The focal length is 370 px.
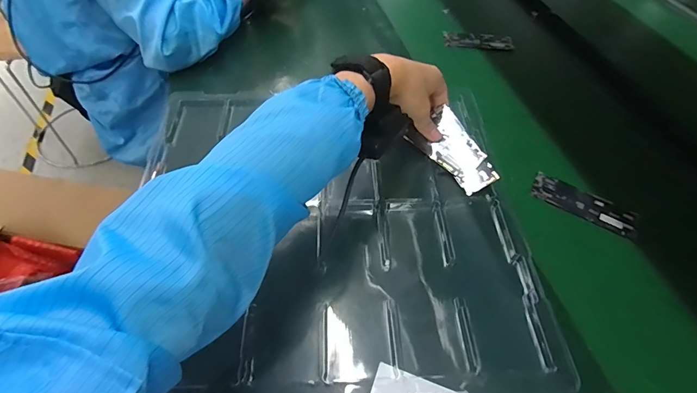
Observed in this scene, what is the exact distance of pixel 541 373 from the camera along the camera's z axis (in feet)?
1.094

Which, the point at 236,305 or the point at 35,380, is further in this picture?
the point at 236,305

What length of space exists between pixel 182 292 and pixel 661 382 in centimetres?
41.2

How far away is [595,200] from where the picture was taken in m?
0.460

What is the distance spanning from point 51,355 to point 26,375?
1.1 cm

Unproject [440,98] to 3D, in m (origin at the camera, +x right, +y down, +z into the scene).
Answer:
(0.121, -0.129, 0.491)

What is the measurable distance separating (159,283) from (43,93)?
70.16 inches

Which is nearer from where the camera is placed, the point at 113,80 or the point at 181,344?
the point at 181,344

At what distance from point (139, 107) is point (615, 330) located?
879 millimetres

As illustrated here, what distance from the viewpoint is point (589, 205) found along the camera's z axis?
45.7cm

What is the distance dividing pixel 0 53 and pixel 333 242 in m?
1.239

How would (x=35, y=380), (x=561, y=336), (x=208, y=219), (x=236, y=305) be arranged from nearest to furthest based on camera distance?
(x=35, y=380)
(x=208, y=219)
(x=236, y=305)
(x=561, y=336)

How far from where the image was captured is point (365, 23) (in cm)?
68.2

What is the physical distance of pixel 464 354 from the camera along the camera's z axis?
0.344 meters

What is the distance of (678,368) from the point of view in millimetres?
340

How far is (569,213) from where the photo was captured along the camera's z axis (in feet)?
1.483

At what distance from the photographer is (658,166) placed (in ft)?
3.052

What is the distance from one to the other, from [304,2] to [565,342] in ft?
2.424

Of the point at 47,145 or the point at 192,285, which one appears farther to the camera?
the point at 47,145

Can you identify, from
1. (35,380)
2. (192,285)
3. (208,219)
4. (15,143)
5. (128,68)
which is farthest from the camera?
(15,143)

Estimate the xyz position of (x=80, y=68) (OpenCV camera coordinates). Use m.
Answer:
(-0.516, -0.247, 0.720)

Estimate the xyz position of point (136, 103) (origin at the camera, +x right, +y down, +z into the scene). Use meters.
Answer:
(-0.442, -0.194, 0.779)

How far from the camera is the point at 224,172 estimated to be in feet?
0.852
